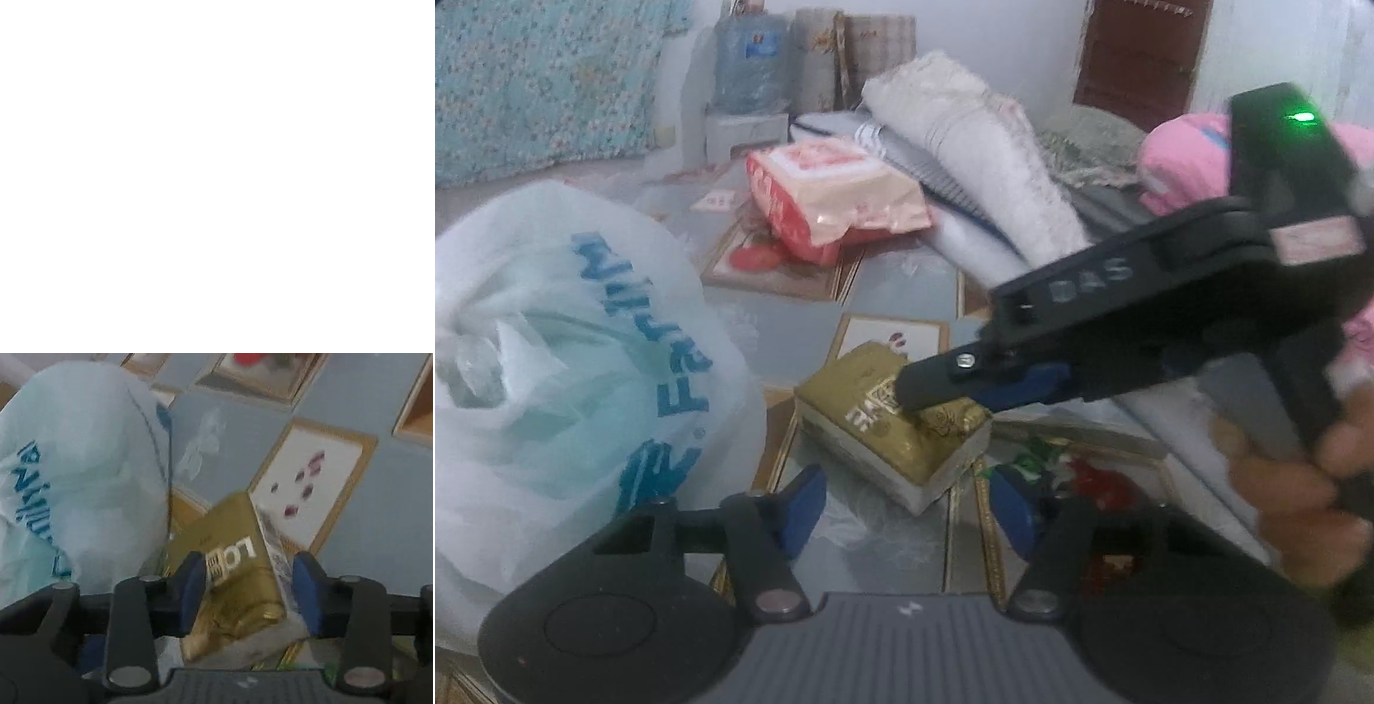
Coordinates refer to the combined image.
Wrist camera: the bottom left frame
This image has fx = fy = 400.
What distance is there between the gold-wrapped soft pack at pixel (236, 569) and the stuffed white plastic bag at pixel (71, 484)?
12.1cm
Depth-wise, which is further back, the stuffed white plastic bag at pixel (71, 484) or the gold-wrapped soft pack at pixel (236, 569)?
The stuffed white plastic bag
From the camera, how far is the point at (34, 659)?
6.3cm
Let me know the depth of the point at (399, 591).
13.2cm
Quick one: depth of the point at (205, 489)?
24.1cm
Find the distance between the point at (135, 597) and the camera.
9.0cm
